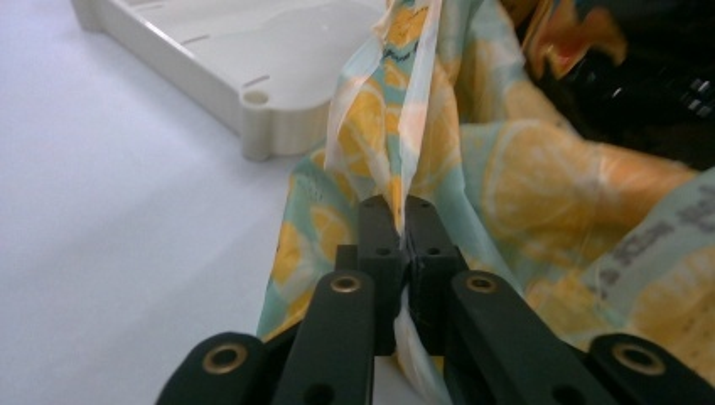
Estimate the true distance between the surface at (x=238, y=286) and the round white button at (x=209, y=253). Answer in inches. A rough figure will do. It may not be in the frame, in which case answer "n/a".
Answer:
n/a
The surface at (x=204, y=124) — depth (inches)? A rough figure will do.
Answer:
8 inches
Tell me how far it is between the surface at (x=59, y=56) and the surface at (x=71, y=17). Answer in inches. A rough figure will do.
Answer:
2 inches
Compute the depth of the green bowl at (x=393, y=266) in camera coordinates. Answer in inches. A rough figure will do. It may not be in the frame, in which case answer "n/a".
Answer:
n/a
